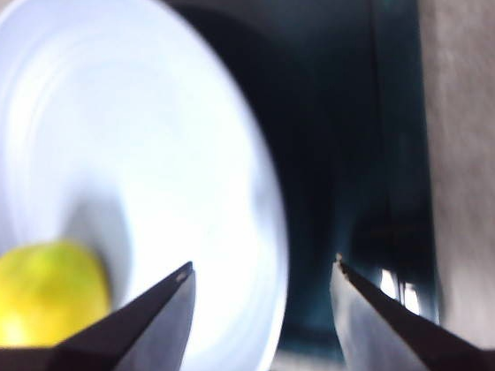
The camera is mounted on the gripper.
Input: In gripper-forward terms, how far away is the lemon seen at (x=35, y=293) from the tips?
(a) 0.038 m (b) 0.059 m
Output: (a) 0.038 m
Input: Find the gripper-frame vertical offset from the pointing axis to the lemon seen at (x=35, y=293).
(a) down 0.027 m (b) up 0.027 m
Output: (a) down 0.027 m
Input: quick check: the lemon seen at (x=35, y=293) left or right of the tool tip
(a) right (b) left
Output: (b) left
